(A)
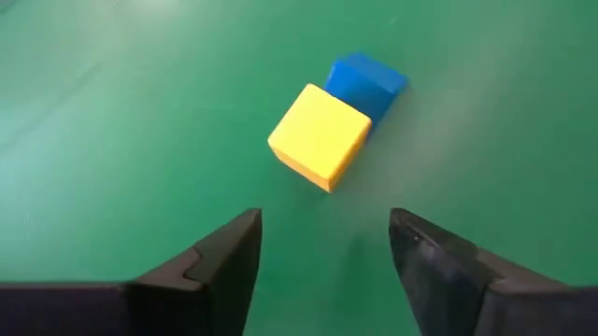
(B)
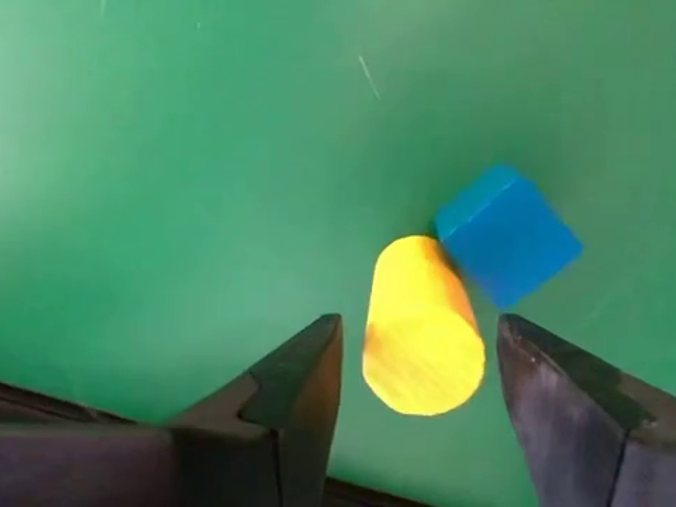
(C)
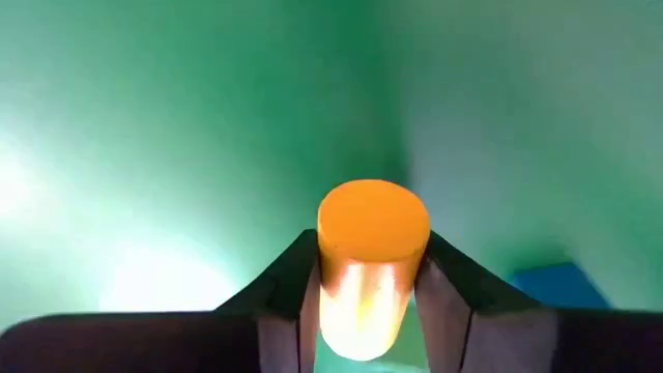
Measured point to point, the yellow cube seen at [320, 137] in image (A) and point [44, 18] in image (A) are 7.4 inches apart.
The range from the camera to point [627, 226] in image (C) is 5.6 inches.
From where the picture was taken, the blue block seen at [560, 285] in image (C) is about 5.6 inches away.
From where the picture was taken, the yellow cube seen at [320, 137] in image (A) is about 4.7 inches away.
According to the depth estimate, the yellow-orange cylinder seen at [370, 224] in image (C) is 3.7 inches from the camera.
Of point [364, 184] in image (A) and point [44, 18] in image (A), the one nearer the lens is point [364, 184] in image (A).
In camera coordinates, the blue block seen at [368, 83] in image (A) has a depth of 5.6 inches.
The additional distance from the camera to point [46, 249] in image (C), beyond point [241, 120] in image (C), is 1.1 inches.
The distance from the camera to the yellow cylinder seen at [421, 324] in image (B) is 4.2 inches.
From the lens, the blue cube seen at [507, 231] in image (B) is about 5.0 inches away.
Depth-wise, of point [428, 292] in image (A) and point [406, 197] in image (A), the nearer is point [428, 292] in image (A).
